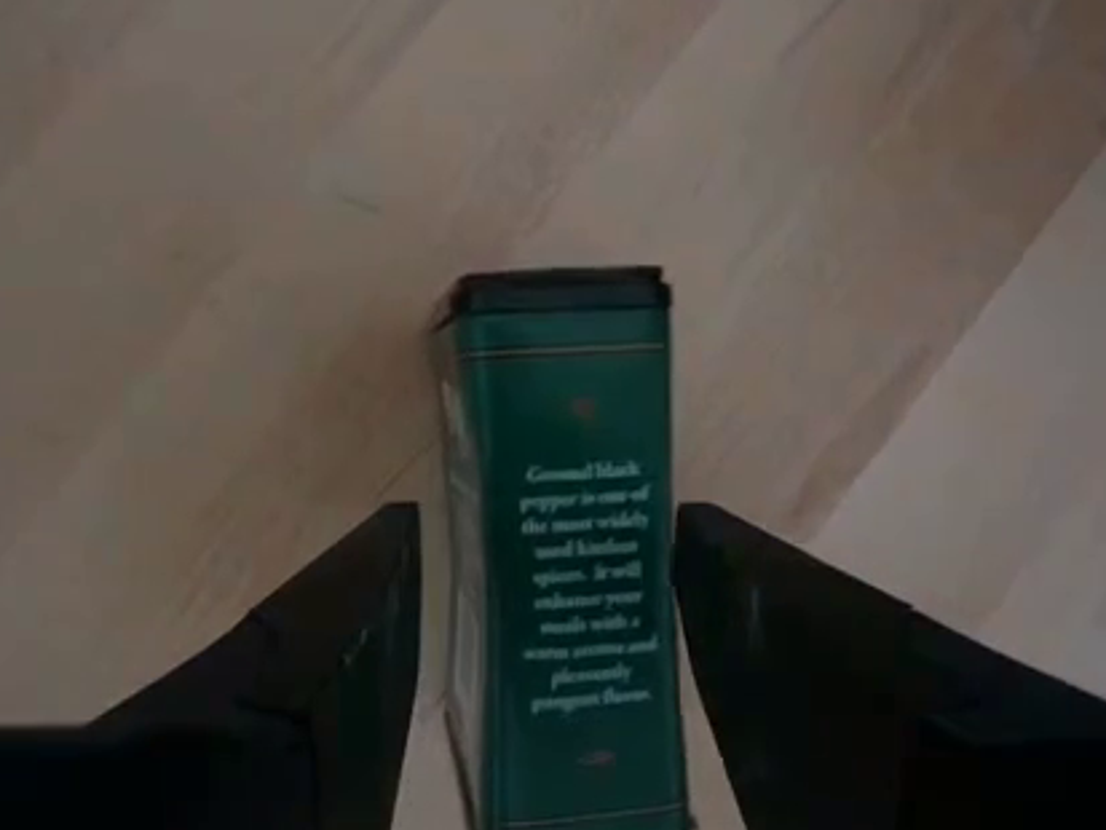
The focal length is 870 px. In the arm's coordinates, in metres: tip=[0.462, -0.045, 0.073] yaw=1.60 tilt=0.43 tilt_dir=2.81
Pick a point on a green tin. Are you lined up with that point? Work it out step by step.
Green tin: pixel (566, 574)
Where the gripper would land: (546, 539)
Error right in the picture ≈ 0.003 m
Error up in the picture ≈ -0.005 m
Picture right, in the arm's axes = (cos(yaw), sin(yaw)) = (cos(1.60), sin(1.60)) = (-0.029, 1.000)
Picture up, in the arm's axes = (-sin(yaw), cos(yaw)) = (-1.000, -0.029)
Move = error right × picture right + error up × picture up = 0.003 × (-0.029, 1.000) + (-0.005) × (-1.000, -0.029) = (0.005, 0.003) m
Goal = tip + move = (0.462, -0.045) + (0.005, 0.003) = (0.467, -0.042) m
Distance to move = √(0.005² + 0.003²) = 0.006 m
Lined up (within 0.02 m)? 0.006 < 0.02, so yes
